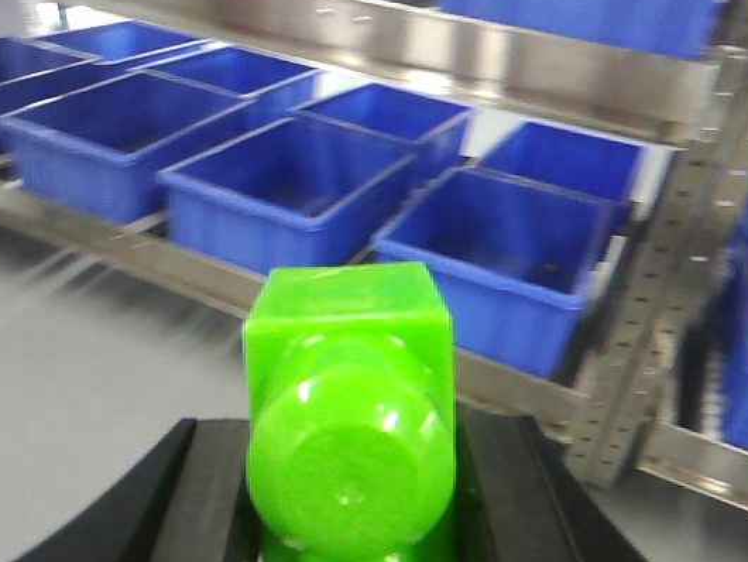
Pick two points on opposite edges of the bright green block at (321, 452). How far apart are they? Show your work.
Physical size ≈ 3.0 cm
Endpoints: (246, 455), (455, 448)
Size in the image = √((455 - 246)² + (455 - 448)²) = 209 px
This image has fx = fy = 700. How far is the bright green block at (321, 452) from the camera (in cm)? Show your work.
Distance = focal length × physical size / size in the image = 700 × 3.0 / 209 = 10.0 cm
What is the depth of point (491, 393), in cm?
119.9
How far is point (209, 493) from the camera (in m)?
0.100
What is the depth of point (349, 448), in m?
0.094
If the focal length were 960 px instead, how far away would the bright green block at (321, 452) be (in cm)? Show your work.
Distance = focal length × physical size / size in the image = 960 × 3.0 / 209 = 13.8 cm
